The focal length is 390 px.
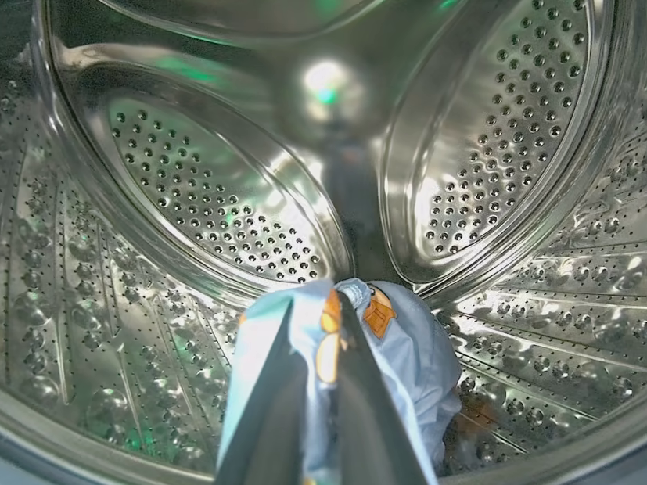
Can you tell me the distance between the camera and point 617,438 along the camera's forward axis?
0.552 feet

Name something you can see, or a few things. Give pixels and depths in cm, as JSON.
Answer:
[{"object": "drum", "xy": [191, 196], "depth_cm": 45.0}]

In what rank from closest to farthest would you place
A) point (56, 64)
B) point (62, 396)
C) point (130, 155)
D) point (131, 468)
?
point (131, 468) → point (62, 396) → point (56, 64) → point (130, 155)

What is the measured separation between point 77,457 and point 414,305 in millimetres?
255

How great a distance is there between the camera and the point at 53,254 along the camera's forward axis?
0.338 m

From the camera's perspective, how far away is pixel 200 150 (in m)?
0.414

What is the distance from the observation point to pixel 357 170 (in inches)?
15.57

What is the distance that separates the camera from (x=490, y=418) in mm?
330

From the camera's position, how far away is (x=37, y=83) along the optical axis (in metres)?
0.344

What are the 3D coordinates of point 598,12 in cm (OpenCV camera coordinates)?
(23.3, -19.5, 30.8)

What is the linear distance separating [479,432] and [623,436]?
0.174 meters

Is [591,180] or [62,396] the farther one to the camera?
[591,180]

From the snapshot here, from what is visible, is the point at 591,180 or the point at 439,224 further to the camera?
the point at 439,224

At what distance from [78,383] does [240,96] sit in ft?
0.932

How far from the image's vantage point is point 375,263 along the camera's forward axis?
1.507 ft

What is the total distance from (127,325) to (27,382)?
0.103 m

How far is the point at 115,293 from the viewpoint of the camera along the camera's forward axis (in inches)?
14.95

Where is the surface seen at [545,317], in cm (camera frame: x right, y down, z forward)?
(20.8, 7.1, 35.7)
